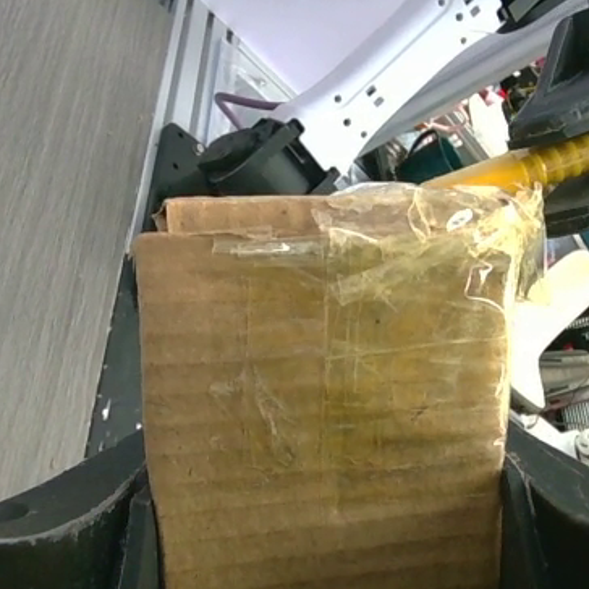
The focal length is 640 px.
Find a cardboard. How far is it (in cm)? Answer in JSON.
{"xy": [326, 345], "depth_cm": 9.3}
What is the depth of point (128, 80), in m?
0.57
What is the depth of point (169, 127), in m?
0.58
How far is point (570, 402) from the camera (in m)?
3.69
